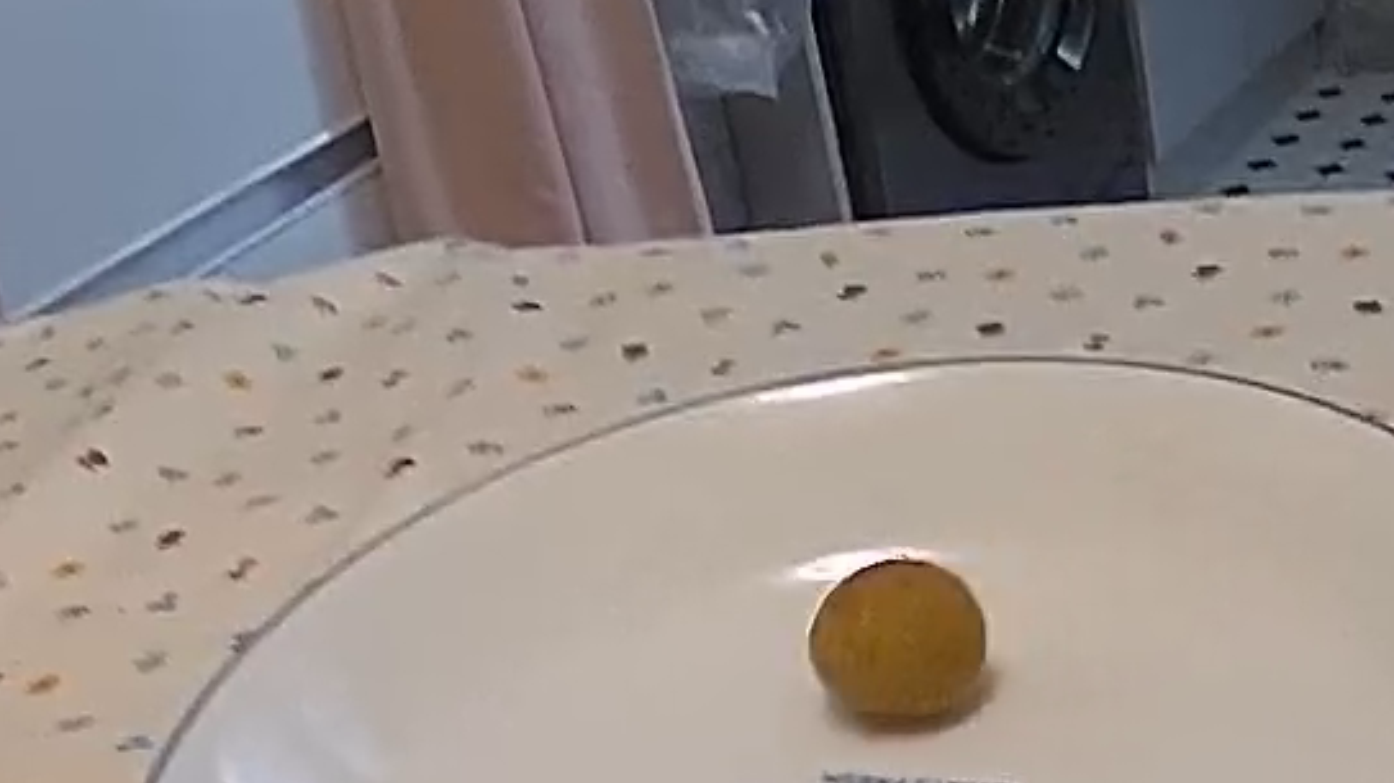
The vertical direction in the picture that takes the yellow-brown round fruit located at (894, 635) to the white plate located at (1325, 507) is up.
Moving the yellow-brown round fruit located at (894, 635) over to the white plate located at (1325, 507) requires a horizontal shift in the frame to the right.
